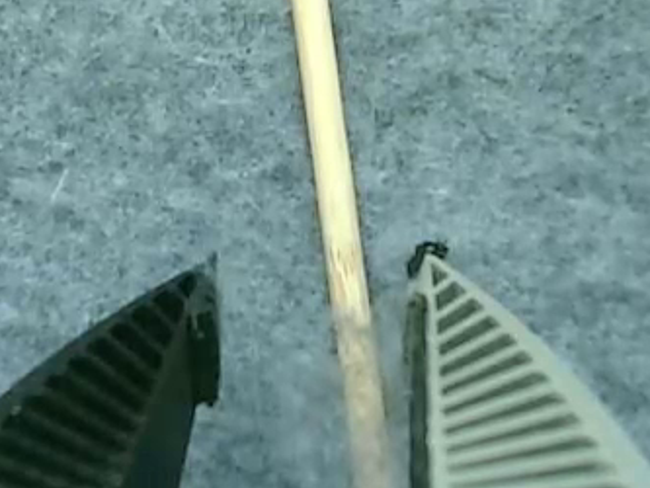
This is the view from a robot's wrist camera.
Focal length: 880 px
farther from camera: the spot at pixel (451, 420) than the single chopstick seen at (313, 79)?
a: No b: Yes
a: No
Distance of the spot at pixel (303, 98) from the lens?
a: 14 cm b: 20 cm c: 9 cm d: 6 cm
a: 14 cm
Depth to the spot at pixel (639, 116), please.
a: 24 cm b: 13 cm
b: 13 cm
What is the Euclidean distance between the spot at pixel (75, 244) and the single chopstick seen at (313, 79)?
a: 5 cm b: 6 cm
a: 5 cm
